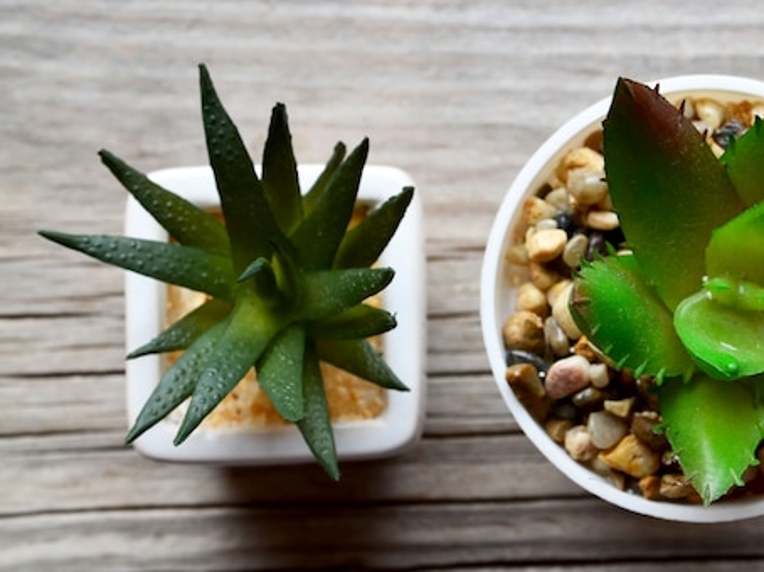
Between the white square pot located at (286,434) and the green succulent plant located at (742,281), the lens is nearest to the green succulent plant.
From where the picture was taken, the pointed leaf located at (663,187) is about thirty-four centimetres away.
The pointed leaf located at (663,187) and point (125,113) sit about fourteen centimetres from each other.
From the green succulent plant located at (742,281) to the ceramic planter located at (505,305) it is seven centimetres.
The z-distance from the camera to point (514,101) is forty-two centimetres.
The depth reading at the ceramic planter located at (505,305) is thirty-nine centimetres.
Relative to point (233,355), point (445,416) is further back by six centimetres.
